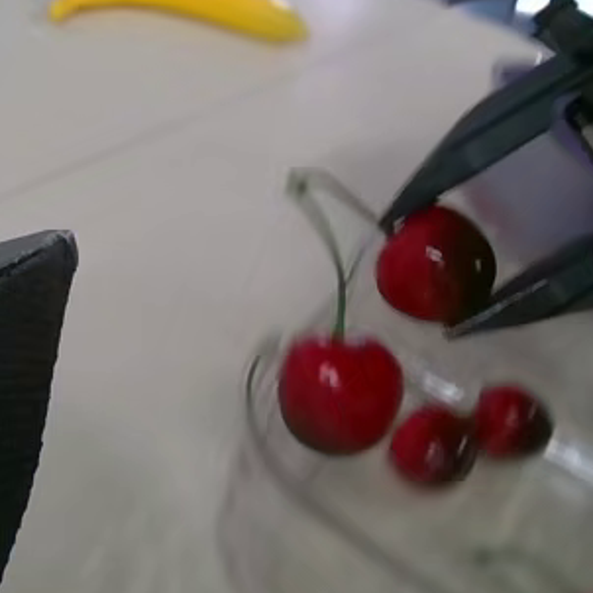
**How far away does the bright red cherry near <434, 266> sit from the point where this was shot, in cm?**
19.2 cm

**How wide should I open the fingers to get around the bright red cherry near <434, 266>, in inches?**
1.1 in

